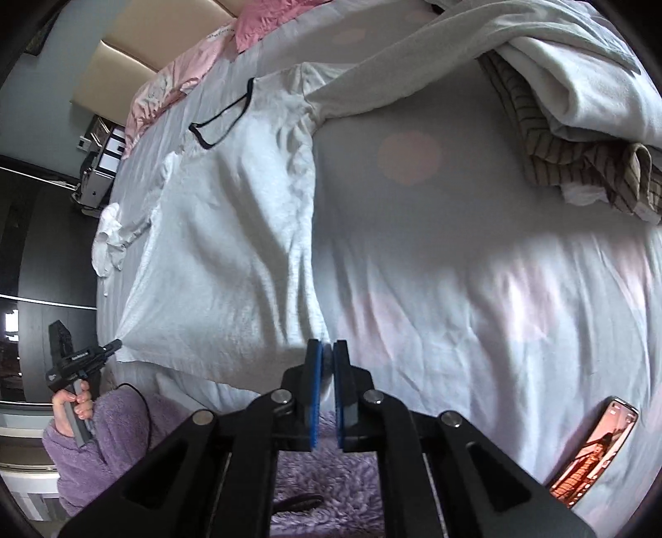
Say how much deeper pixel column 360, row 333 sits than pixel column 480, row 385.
61 millimetres.
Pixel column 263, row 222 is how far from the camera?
About 265 millimetres from the camera.
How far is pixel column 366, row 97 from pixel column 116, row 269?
About 863 millimetres.
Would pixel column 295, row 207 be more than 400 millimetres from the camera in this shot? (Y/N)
N
